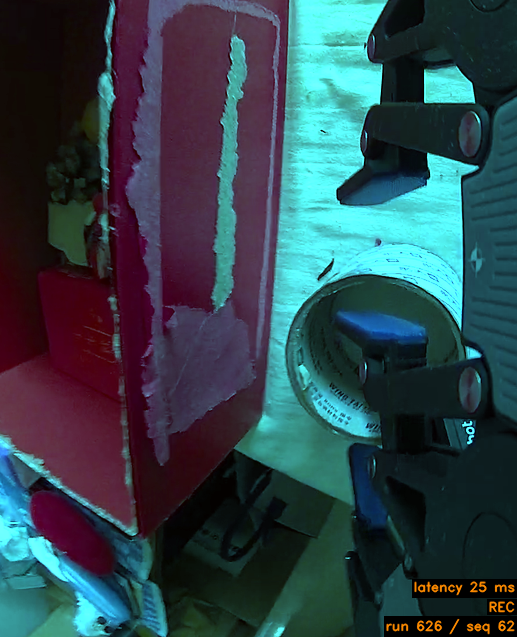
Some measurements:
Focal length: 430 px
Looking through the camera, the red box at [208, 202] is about 171 mm away.
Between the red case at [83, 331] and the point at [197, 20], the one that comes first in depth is the point at [197, 20].
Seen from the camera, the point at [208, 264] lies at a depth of 183 mm.
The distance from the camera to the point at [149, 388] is 161 mm.
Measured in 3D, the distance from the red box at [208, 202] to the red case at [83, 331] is 167 mm.
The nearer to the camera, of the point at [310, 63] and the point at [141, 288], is the point at [141, 288].
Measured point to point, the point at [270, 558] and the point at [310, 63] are 1361 mm apart.
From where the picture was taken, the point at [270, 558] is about 1227 mm away.
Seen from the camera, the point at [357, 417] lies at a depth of 192 mm.
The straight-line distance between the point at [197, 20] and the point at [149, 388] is 140 mm.
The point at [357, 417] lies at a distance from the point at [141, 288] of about 111 mm.
